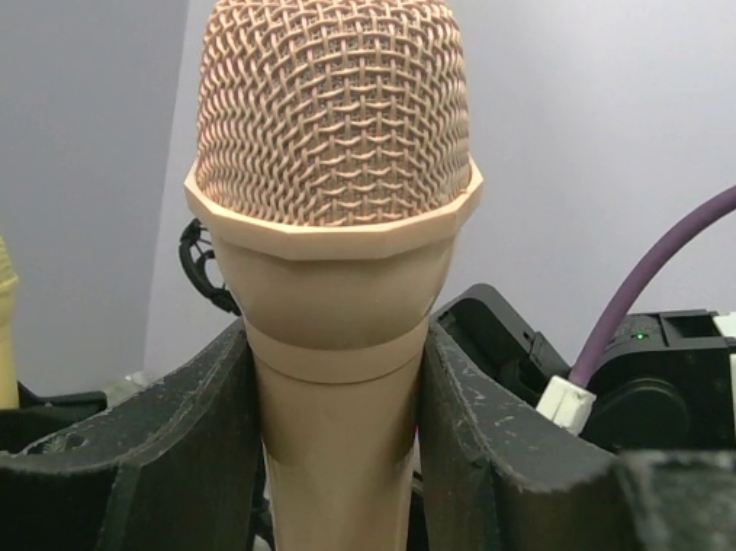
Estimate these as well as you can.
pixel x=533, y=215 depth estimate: 63 cm
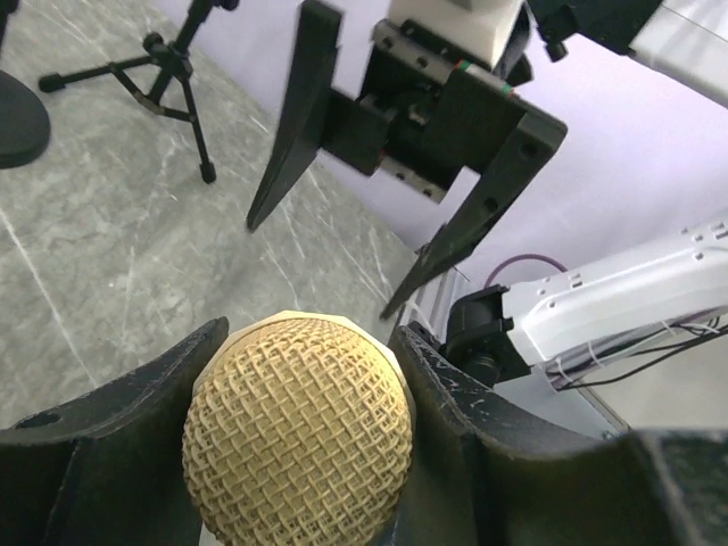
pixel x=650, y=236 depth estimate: 68 cm
